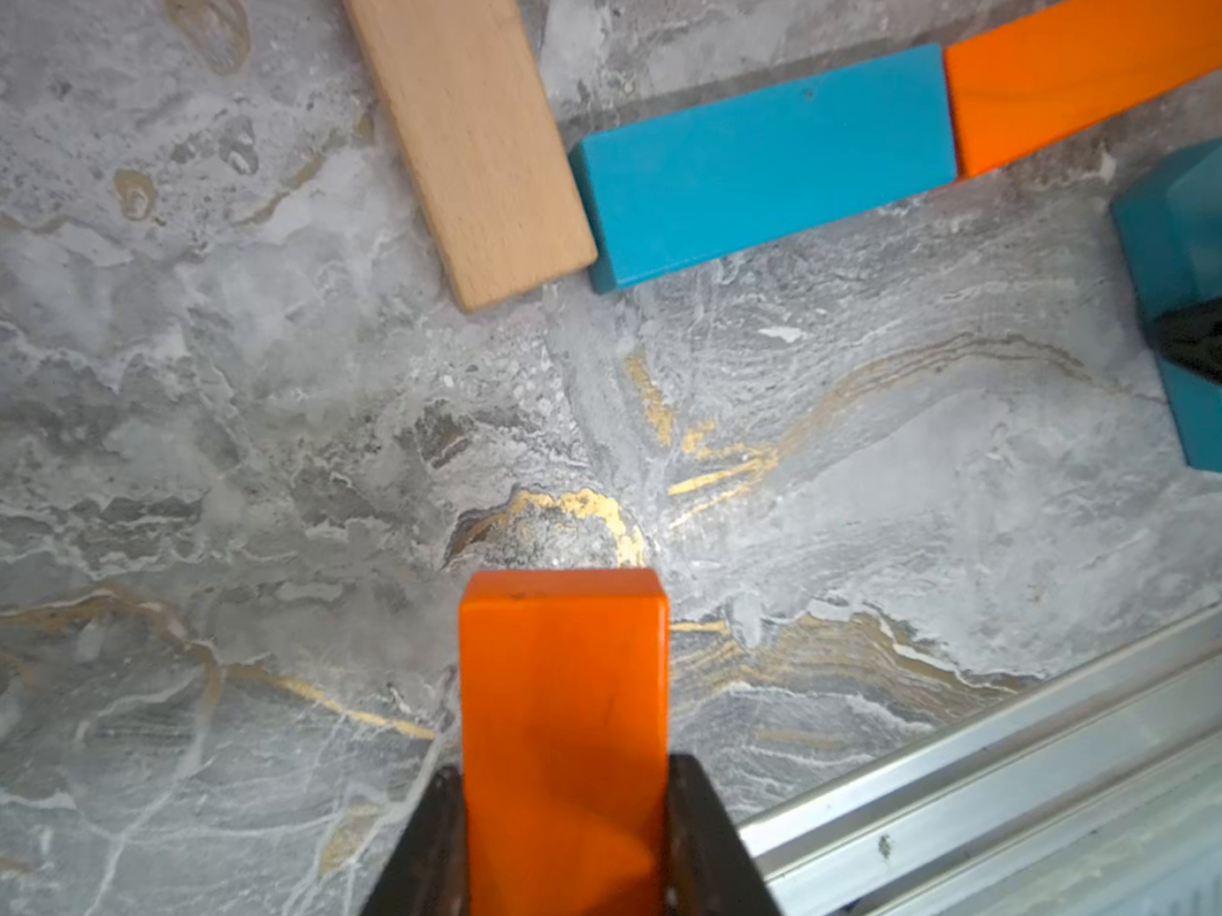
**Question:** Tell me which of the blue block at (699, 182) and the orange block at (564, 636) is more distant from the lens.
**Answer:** the blue block

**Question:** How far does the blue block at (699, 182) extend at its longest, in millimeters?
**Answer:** 99 mm

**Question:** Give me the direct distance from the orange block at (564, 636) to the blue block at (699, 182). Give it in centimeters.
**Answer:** 11.6 cm

